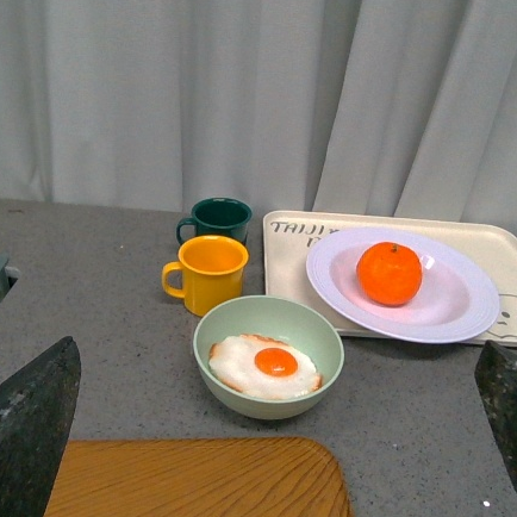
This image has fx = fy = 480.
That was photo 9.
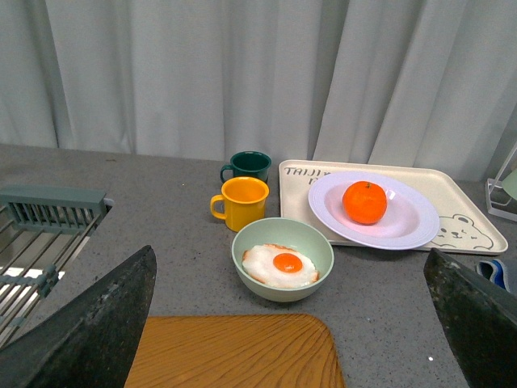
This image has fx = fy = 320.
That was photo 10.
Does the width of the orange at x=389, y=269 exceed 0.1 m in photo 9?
nope
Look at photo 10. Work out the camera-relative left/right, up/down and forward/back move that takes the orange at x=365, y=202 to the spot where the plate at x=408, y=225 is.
right 0.085 m, then down 0.042 m, then forward 0.025 m
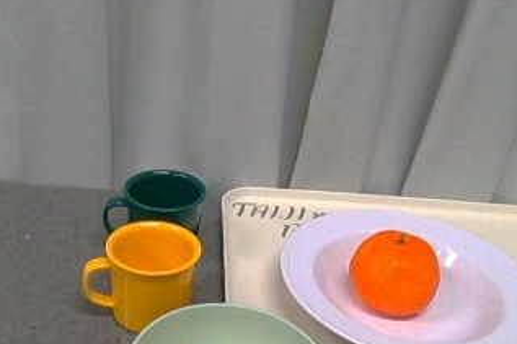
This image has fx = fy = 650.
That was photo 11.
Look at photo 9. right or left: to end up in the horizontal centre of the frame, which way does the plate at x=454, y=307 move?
left
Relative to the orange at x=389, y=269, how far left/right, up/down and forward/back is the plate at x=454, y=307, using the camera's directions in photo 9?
right 0.088 m, then down 0.046 m, then forward 0.026 m
